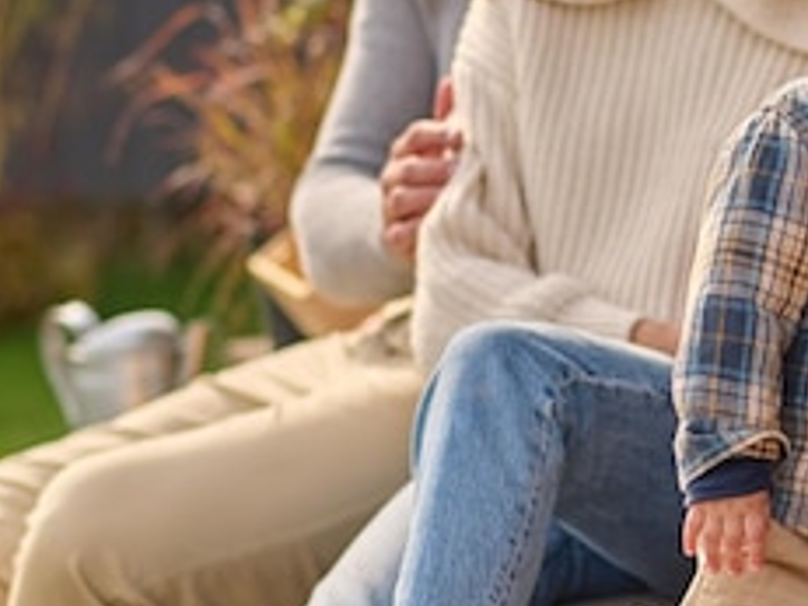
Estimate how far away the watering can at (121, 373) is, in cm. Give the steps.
Opposite edges: (41, 363), (185, 363)
True span ≈ 19.6 cm
Span in pixels = 185 - 41 = 144 px
Focal length ≈ 6310 px
Depth = focal length × true span / span in pixels = 6310 × 19.6 / 144 = 858.9 cm
